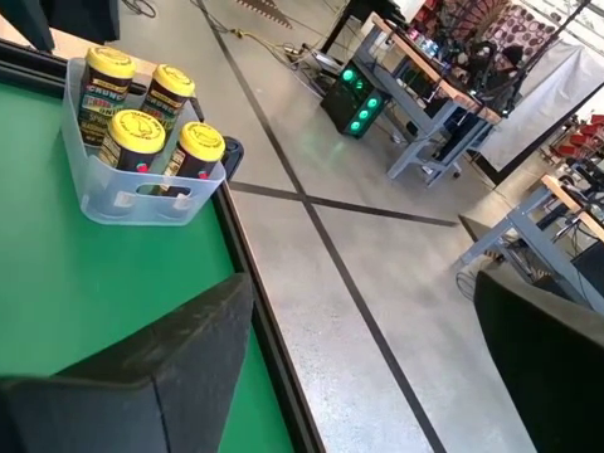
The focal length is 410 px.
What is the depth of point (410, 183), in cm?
352.5
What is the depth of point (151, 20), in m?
2.888
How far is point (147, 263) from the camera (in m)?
0.424
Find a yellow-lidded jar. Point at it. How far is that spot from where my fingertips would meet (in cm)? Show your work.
Where the fingertips would meet: pixel (359, 293), depth ≈ 10.9 cm
Yellow-lidded jar: pixel (110, 69), depth ≈ 44.0 cm
Ahead = object depth - fingertip depth = 44.0 - 10.9 = 33.1 cm
Right of the fingertips ≈ -23.9 cm
Down from the fingertips ≈ -18.6 cm
Total distance = √(ahead² + right² + down²) = √(33.1² + (-23.9)² + (-18.6)²) = 44.9 cm
